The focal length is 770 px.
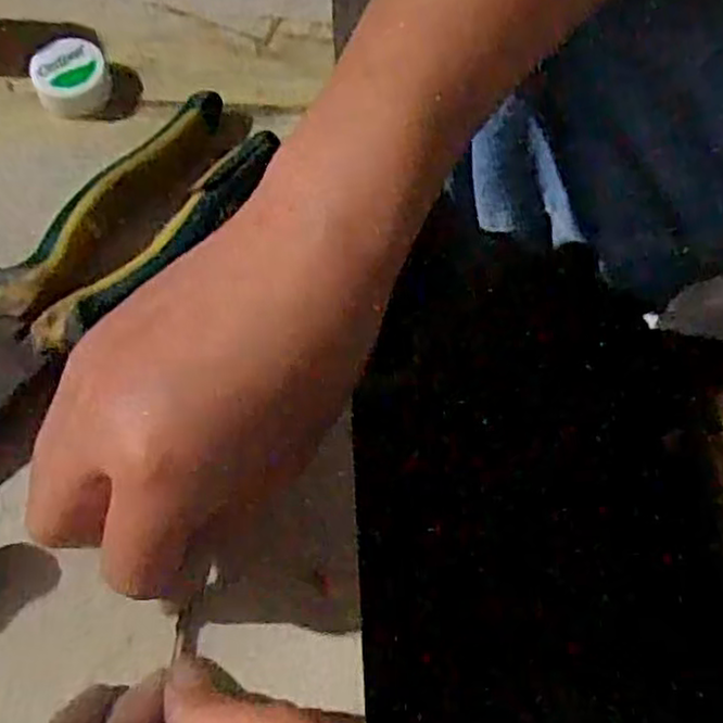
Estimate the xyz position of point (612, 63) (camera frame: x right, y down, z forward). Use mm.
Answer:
(107, -127, 327)

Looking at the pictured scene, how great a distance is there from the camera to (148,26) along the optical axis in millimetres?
359

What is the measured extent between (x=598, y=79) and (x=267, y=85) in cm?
14.7

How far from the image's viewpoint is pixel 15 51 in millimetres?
348

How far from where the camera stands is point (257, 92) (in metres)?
0.347

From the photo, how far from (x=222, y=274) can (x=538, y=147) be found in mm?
201

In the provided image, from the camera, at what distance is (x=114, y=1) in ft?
1.177

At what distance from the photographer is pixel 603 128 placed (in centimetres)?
35.1

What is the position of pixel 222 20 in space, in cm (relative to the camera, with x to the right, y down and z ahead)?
(-6.7, -16.3, 36.6)

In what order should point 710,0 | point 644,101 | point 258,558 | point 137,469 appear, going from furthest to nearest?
point 644,101, point 710,0, point 258,558, point 137,469

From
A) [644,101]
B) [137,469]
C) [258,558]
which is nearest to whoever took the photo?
[137,469]

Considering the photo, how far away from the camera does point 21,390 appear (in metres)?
0.277

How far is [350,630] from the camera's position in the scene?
0.887 feet

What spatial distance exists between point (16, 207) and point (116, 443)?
169mm

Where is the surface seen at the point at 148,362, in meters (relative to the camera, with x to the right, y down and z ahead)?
(-0.056, 0.000, 0.200)

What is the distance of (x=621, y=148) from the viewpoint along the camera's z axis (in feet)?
1.176

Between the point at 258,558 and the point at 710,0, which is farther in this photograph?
the point at 710,0

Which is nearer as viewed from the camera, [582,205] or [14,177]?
[14,177]

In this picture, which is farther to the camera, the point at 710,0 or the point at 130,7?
the point at 130,7

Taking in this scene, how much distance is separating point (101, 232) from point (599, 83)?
0.725 ft

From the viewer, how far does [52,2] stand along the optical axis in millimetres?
360

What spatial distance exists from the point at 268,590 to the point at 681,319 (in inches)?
11.26

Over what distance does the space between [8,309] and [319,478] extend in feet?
0.429
